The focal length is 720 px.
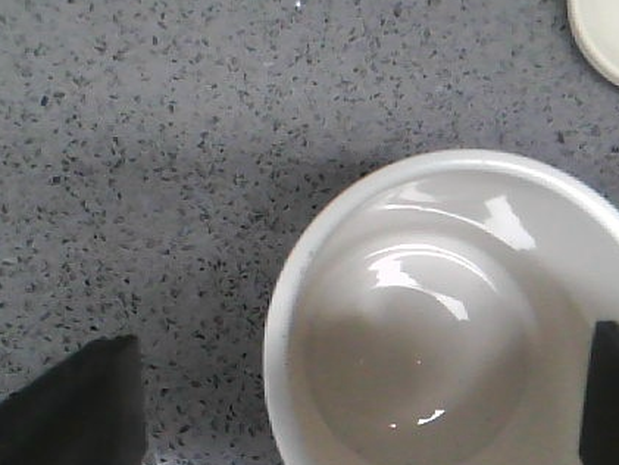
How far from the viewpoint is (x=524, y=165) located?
16.1 centimetres

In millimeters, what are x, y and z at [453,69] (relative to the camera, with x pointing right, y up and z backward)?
(52, 59, -257)

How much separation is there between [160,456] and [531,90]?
6.97 inches

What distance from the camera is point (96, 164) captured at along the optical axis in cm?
24.8

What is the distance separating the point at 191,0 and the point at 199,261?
0.09 m

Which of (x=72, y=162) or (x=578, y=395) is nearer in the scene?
(x=578, y=395)

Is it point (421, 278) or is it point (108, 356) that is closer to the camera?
point (108, 356)

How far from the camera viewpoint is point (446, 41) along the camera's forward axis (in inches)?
10.18

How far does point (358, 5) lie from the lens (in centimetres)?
26.0

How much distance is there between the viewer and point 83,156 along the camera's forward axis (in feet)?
0.81

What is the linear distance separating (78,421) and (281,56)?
0.617 feet

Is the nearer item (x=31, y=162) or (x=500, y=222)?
(x=500, y=222)

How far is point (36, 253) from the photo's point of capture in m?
0.24

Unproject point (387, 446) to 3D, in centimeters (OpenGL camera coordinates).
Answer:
(2.5, -6.9, -23.3)

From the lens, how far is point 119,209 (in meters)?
0.24

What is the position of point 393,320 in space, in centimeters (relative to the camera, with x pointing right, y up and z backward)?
(2.8, -2.9, -24.2)

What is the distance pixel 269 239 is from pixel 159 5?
92 millimetres

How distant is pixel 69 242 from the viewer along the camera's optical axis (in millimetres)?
243

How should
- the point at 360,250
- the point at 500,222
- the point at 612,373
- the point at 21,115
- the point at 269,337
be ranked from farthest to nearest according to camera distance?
1. the point at 21,115
2. the point at 360,250
3. the point at 500,222
4. the point at 269,337
5. the point at 612,373

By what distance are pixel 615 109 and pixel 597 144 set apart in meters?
0.01

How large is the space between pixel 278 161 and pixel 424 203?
80 mm

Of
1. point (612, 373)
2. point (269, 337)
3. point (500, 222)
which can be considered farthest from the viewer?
point (500, 222)

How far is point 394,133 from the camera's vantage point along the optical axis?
0.25 meters
